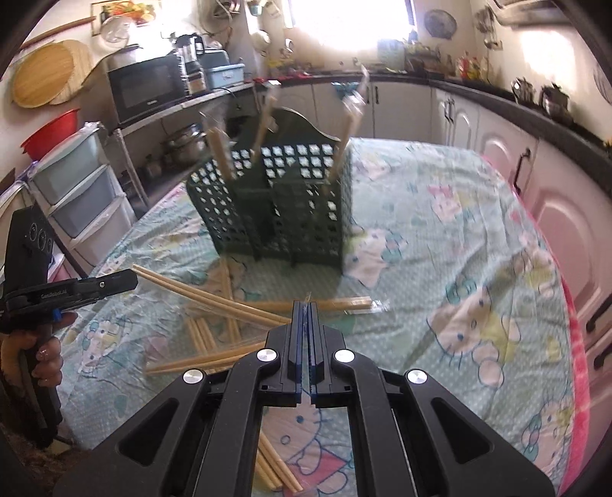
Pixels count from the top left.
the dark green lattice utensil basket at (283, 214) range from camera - 227mm
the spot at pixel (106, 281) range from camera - 160mm
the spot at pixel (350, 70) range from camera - 1433mm
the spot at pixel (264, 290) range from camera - 250mm
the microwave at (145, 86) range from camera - 641mm
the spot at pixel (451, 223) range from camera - 281mm
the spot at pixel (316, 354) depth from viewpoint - 81mm
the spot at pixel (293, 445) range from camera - 132mm
